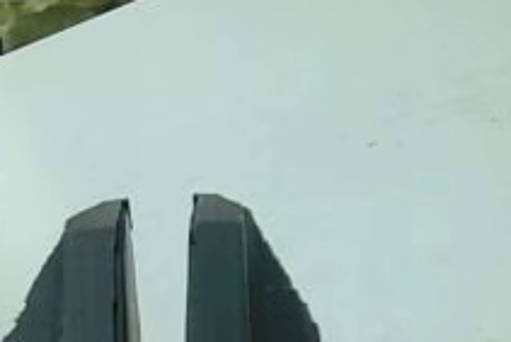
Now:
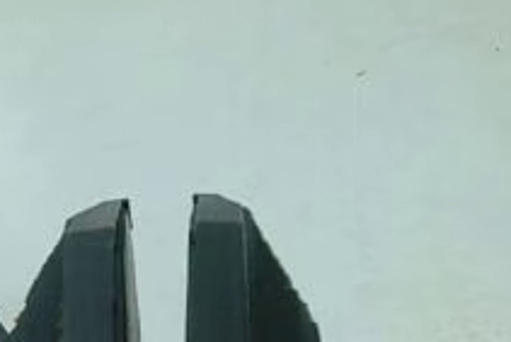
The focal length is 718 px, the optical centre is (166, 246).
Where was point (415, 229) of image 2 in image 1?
[426, 285]
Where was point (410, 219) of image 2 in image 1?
[421, 276]
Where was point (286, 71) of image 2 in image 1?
[304, 144]
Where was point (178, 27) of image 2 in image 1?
[202, 106]
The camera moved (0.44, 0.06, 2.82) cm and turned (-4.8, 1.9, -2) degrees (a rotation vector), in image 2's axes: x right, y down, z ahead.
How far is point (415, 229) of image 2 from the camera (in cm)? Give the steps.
Same point in image 1: (426, 285)
Lens distortion: small
With the camera's turn undone = (426, 285) rotated by (4.8, -1.9, 2) degrees = (399, 233)
Parallax in x = 399 - 415 = -16 px
Pixels from centre = 399 - 166 = 233 px
Depth = (focal length * move right - pixels from centre * move ahead) / parallax = (718 * 0.44 - 233 * 2.82) / (-16) = (315.92 - 657.06) / (-16) = -341.14 / (-16) = 21.3 cm
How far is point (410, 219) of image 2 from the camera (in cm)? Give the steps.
Same point in image 1: (421, 276)
Lens distortion: small
With the camera's turn undone = (421, 276) rotated by (4.8, -1.9, 2) degrees = (394, 224)
Parallax in x = 394 - 410 = -16 px
Pixels from centre = 394 - 166 = 228 px
Depth = (focal length * move right - pixels from centre * move ahead) / parallax = (718 * 0.44 - 228 * 2.82) / (-16) = (315.92 - 642.96) / (-16) = -327.04 / (-16) = 20.4 cm
